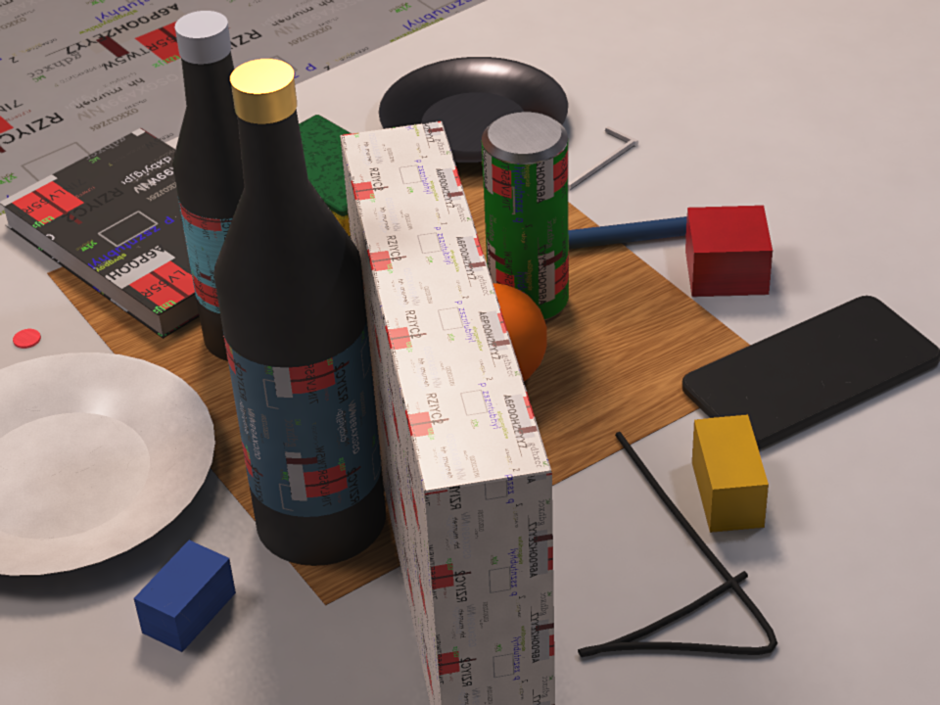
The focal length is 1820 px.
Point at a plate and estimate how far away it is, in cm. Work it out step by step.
Position in the image: (470, 99)
Edges: (379, 109), (567, 109)
Apparent size = 567 - 379 = 188 px
True size: about 13.9 cm
Depth = focal length * true size / apparent size = 1820 * 13.9 / 188 = 134.6 cm
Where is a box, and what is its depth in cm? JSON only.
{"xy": [452, 427], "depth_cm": 80.7}
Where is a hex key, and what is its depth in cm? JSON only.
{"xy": [608, 159], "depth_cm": 131.7}
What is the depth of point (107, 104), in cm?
268.0
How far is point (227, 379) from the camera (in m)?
1.16
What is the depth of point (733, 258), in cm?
118.1
